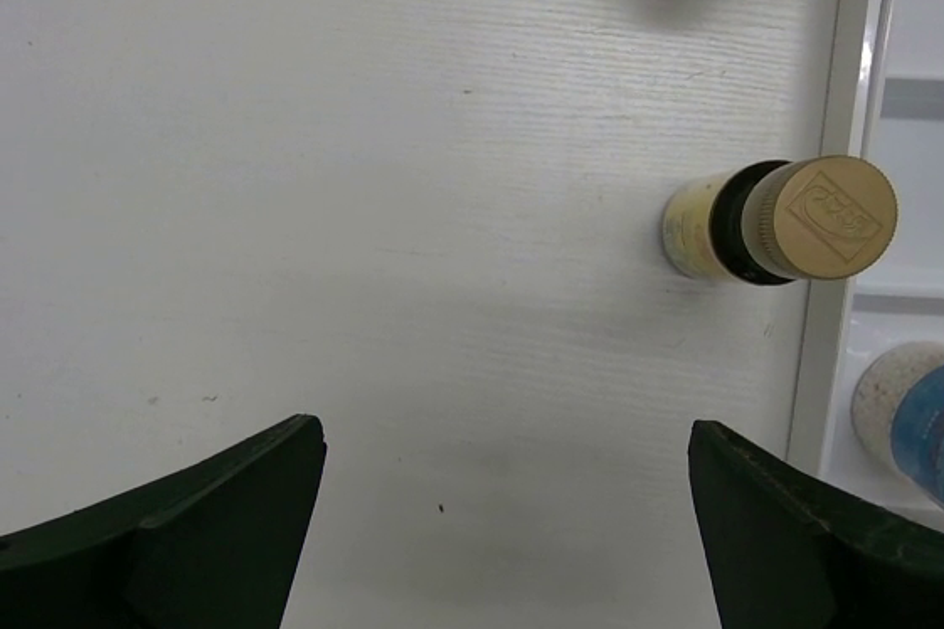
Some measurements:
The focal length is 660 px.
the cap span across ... 3 centimetres.
